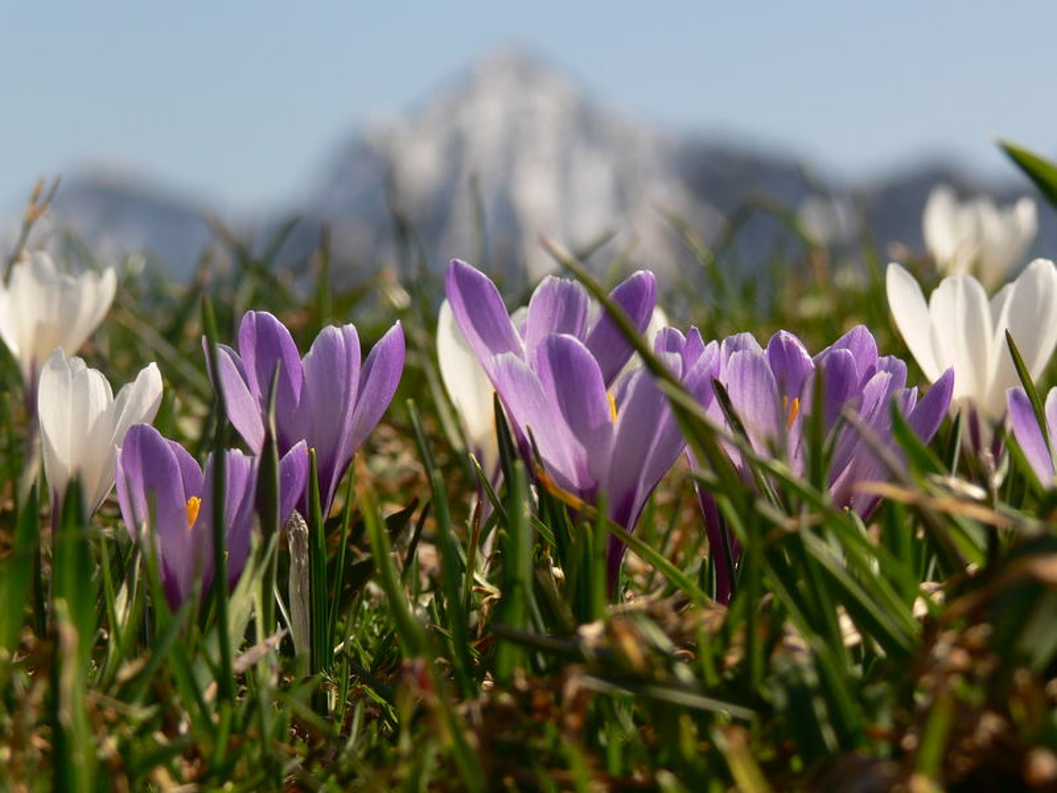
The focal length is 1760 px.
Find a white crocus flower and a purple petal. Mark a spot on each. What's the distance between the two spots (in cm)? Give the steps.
White crocus flower: pixel (468, 390), depth ≈ 34.4 cm
Purple petal: pixel (332, 402), depth ≈ 31.5 cm
Difference across the image ≈ 2.3 cm
Depth difference = 34.4 − 31.5 = 2.9 cm
Total distance = √(difference across the image² + depth difference²) = √(2.3² + 2.9²) = 3.7 cm
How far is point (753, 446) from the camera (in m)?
0.303
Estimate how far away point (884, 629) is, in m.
0.265
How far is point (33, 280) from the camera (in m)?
0.396
